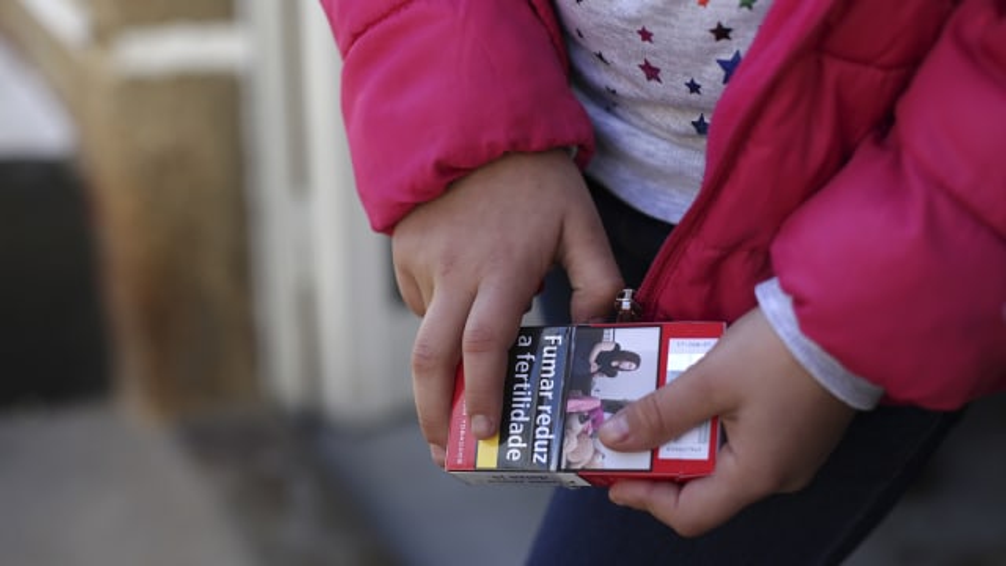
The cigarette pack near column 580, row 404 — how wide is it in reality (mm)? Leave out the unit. 56
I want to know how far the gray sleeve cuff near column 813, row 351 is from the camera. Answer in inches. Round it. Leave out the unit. 26
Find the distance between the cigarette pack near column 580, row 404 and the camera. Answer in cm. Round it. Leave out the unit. 70
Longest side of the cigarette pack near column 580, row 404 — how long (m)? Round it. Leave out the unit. 0.10
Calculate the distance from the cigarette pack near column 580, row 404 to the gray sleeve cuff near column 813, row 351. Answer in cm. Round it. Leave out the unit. 9
